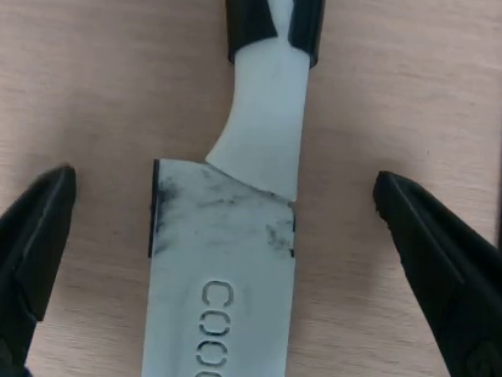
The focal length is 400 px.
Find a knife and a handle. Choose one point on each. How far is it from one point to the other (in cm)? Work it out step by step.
Knife: pixel (223, 198), depth ≈ 12.2 cm
Handle: pixel (275, 1), depth ≈ 12.3 cm
Difference in the image plane ≈ 6.3 cm
Depth difference = 12.3 - 12.2 = 0.1 cm
Distance = √(difference in the image plane² + depth difference²) = √(6.3² + 0.1²) = 6.3 cm
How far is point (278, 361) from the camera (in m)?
0.12
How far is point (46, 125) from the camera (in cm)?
14.1
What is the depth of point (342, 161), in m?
0.14
